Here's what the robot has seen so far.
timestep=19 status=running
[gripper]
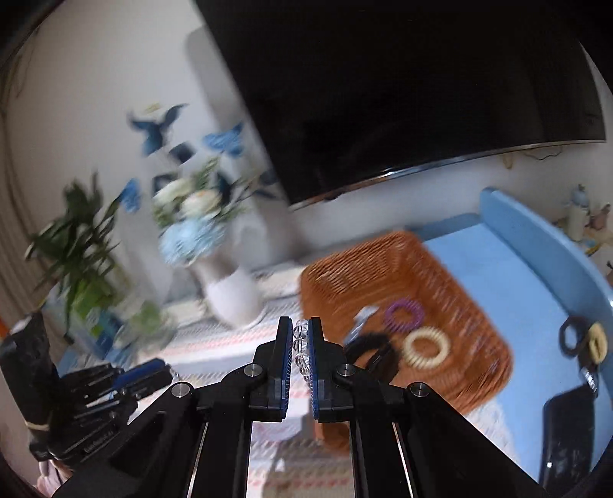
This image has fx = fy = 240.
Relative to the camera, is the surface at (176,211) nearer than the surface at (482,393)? No
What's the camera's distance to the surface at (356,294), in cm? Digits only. 36.5
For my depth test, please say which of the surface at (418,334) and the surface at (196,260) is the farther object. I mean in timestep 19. surface at (196,260)
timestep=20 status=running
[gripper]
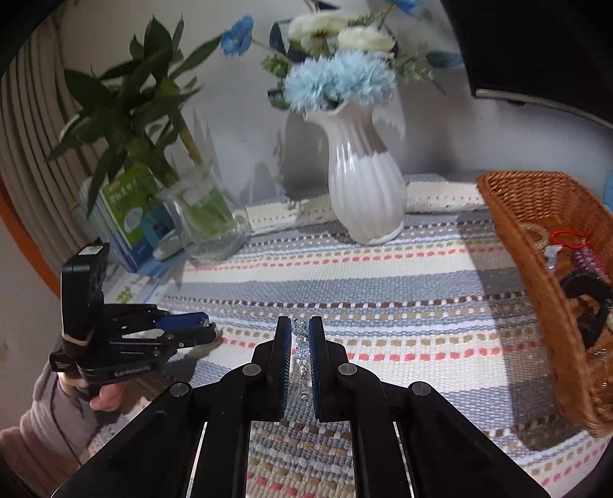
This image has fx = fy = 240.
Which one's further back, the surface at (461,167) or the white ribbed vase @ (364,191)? surface at (461,167)
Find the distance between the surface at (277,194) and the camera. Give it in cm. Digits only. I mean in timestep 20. 47.9
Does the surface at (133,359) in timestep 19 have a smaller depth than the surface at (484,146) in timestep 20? No
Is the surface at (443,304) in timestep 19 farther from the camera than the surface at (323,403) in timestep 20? Yes
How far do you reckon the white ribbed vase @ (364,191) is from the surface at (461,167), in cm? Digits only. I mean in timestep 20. 22.7
